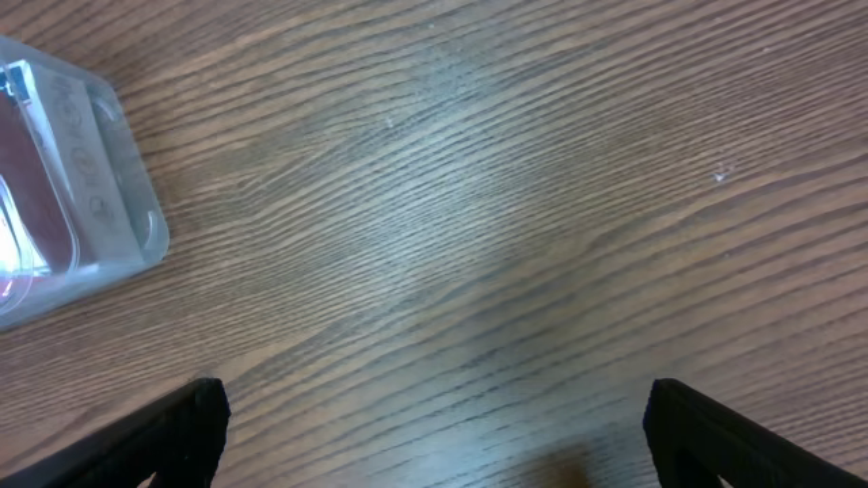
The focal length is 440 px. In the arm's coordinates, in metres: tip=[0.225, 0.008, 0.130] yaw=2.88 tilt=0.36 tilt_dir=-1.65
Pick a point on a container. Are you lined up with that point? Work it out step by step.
Container: pixel (83, 222)
Spot straight below the gripper: (449, 289)
Offset right in the picture ≈ -0.163 m
Offset up in the picture ≈ 0.036 m
Picture right, in the arm's axes = (cos(yaw), sin(yaw)) = (cos(2.88), sin(2.88)) = (-0.966, 0.259)
Picture up, in the arm's axes = (-sin(yaw), cos(yaw)) = (-0.259, -0.966)
Move = offset right × picture right + offset up × picture up = -0.163 × (-0.966, 0.259) + 0.036 × (-0.259, -0.966) = (0.148, -0.077) m
Target = tip + move = (0.225, 0.008) + (0.148, -0.077) = (0.373, -0.069) m
Distance to move = √(0.148² + (-0.077)²) = 0.167 m
Lined up (within 0.02 m)? 0.167 ≥ 0.02, so no
